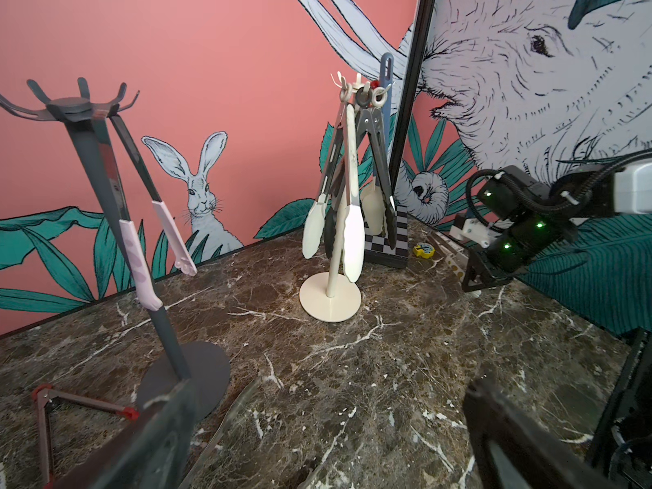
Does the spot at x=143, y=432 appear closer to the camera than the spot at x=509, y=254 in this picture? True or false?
true
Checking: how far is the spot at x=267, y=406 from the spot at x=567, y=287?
76.3 cm
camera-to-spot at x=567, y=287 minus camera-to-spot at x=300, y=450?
29.6 cm
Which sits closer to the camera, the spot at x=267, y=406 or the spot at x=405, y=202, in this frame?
the spot at x=267, y=406
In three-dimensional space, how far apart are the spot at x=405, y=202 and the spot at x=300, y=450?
84.0 cm
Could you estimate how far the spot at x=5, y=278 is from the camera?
49.3 cm
